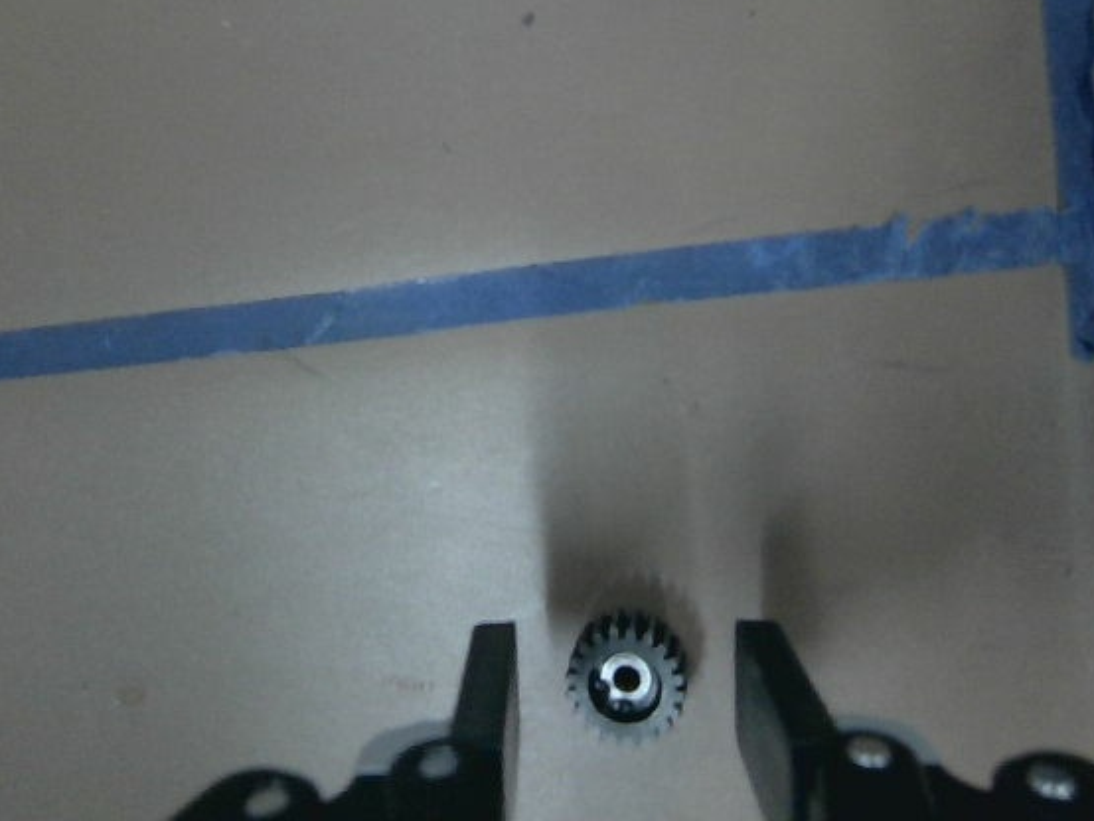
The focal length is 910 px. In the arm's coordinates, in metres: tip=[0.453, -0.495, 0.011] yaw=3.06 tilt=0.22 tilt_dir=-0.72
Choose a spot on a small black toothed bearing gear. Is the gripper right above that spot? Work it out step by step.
Small black toothed bearing gear: pixel (625, 673)
Spot straight below the gripper: (629, 675)
Gap right in the image ≈ -0.001 m
Gap up in the image ≈ 0.000 m
Image right, in the arm's axes = (cos(yaw), sin(yaw)) = (cos(3.06), sin(3.06)) = (-0.997, 0.082)
Image up, in the arm's axes = (-sin(yaw), cos(yaw)) = (-0.082, -0.997)
Move = gap right · image right + gap up · image up = -0.001 · (-0.997, 0.082) + 0.000 · (-0.082, -0.997) = (0.001, 0.000) m
New position = tip + move = (0.453, -0.495) + (0.001, 0.000) = (0.454, -0.495) m
Length of the move = √(0.001² + 0.000²) = 0.001 m
Lined up (within 0.02 m)? 0.001 < 0.02, so yes
